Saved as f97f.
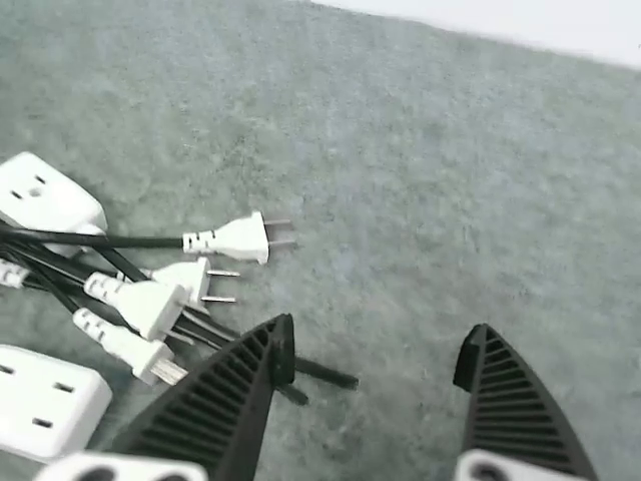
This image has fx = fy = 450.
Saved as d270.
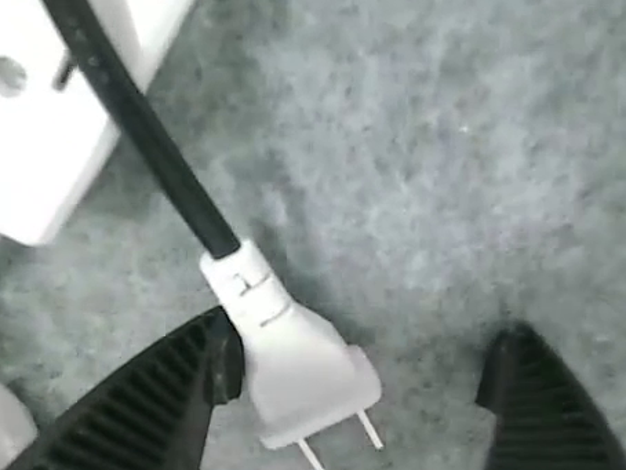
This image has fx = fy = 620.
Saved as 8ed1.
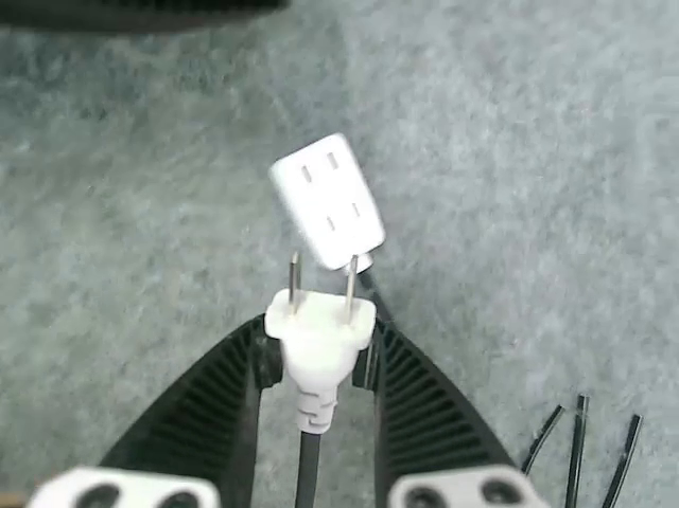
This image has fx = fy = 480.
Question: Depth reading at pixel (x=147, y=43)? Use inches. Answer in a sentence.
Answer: Pixel (x=147, y=43) sits 7.3 in from the camera.

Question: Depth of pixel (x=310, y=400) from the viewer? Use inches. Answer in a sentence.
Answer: Looking through the camera, pixel (x=310, y=400) is about 5.0 in away.

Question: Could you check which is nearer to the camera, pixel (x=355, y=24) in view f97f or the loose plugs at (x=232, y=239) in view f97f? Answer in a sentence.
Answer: Comparing pixel (x=355, y=24) in view f97f with the loose plugs at (x=232, y=239) in view f97f, the nearer to the camera is the loose plugs at (x=232, y=239) in view f97f.

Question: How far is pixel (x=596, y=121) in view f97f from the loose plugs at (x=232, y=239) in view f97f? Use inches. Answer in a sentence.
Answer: Taking depth into account, pixel (x=596, y=121) in view f97f and the loose plugs at (x=232, y=239) in view f97f are 10.2 in apart.

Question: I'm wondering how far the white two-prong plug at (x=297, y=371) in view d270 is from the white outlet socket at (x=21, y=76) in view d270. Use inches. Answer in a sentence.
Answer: Measured in 3D, the distance from the white outlet socket at (x=21, y=76) in view d270 to the white two-prong plug at (x=297, y=371) in view d270 is 2.7 in.

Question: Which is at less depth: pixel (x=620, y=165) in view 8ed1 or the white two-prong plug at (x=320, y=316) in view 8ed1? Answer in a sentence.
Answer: Weighing pixel (x=620, y=165) in view 8ed1 against the white two-prong plug at (x=320, y=316) in view 8ed1 for camera distance, the nearer is the white two-prong plug at (x=320, y=316) in view 8ed1.

